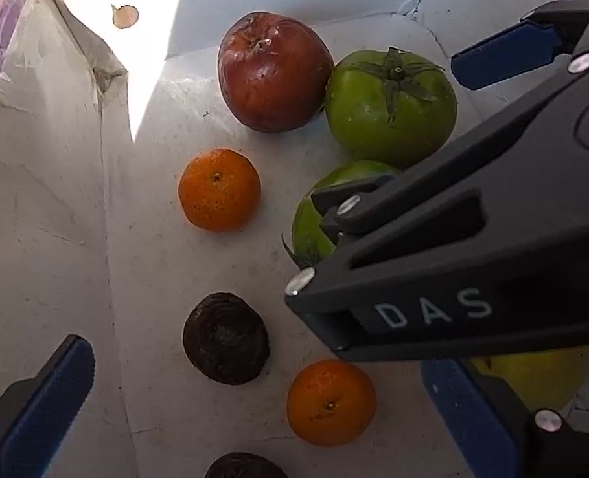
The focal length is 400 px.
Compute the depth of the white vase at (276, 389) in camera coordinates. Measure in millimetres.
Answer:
The camera can't see the white vase from here.
Is the spot at (208, 205) more in the foreground than the tangerine at (331, 401)?
Answer:
no
Camera distance of the spot at (294, 345)? Measure in millimetres.
Answer:
The camera sees the spot at (294, 345) at a depth of 183 millimetres.
Give me the range from the camera to the spot at (49, 237). Measure in millimetres.
Answer:
Along the camera's viewing axis, the spot at (49, 237) is 152 millimetres out.
How far would I have to move to get from the spot at (23, 334) to the dark fruit at (223, 348) in a straight line? Measure in millimetres.
Answer:
The distance of the spot at (23, 334) from the dark fruit at (223, 348) is about 81 millimetres.
